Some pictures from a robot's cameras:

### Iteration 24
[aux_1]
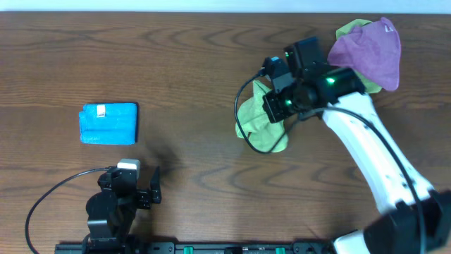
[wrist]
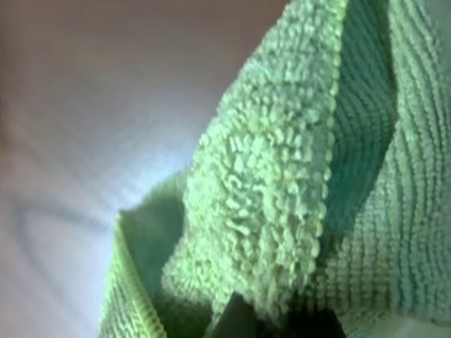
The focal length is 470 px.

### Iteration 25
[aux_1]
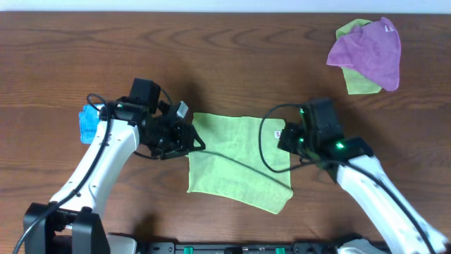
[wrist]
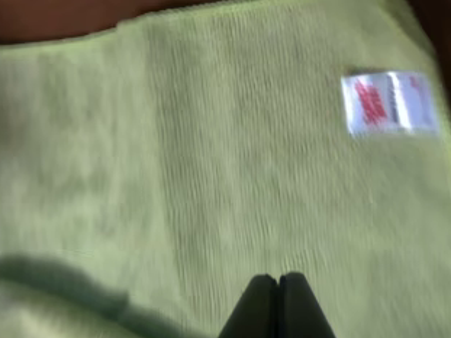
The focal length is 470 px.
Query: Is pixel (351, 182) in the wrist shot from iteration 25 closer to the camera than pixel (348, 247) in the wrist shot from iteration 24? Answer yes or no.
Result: No.
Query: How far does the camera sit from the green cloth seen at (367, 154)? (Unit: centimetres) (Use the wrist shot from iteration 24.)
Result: 9 cm.
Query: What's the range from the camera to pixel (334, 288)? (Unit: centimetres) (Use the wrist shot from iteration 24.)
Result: 8 cm.
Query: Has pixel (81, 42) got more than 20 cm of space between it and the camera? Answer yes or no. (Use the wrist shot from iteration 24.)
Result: Yes.
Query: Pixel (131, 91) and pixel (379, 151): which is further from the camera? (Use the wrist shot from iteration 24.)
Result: Pixel (131, 91).
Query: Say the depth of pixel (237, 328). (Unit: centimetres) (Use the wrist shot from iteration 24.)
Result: 7 cm.
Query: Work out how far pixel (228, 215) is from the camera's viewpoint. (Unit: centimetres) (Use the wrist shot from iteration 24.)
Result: 9 cm.
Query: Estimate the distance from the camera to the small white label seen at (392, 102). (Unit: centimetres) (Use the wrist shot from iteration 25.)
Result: 17 cm.
